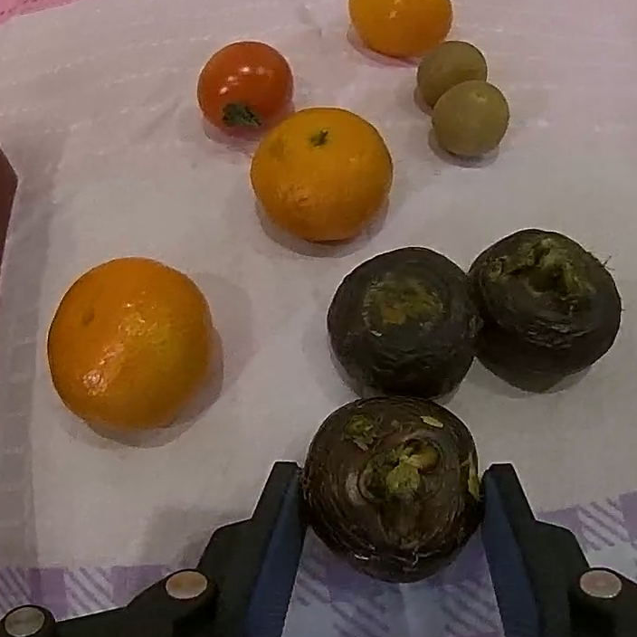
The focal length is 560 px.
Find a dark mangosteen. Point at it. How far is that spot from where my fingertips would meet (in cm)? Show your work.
Where the fingertips would meet: pixel (394, 481), depth ~ 13.1 cm
Dark mangosteen: pixel (390, 474), depth ~ 10.4 cm
Forward = object depth - fingertip depth = 10.4 - 13.1 = -2.7 cm
Right of the fingertips ~ -0.1 cm
Down from the fingertips ~ -0.8 cm
Distance = sqrt(forward**2 + right**2 + down**2) = sqrt((-2.7)**2 + (-0.1)**2 + (-0.8)**2) = 2.8 cm
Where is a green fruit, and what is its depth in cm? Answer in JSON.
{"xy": [455, 61], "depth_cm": 16.6}
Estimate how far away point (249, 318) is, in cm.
14.2
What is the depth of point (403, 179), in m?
0.166
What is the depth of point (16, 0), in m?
0.204
